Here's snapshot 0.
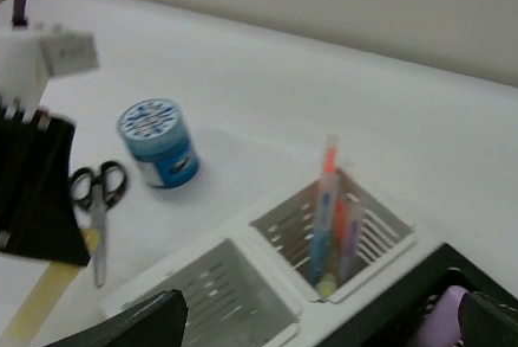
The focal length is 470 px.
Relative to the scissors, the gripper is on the right.
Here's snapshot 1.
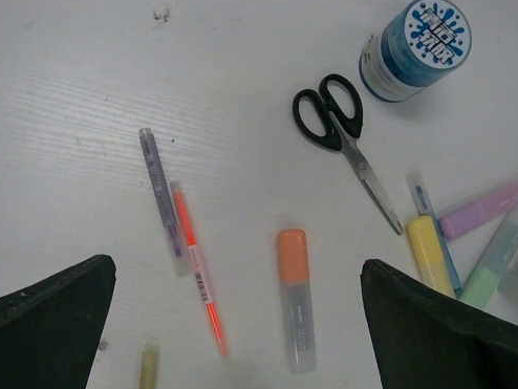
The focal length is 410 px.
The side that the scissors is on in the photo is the right.
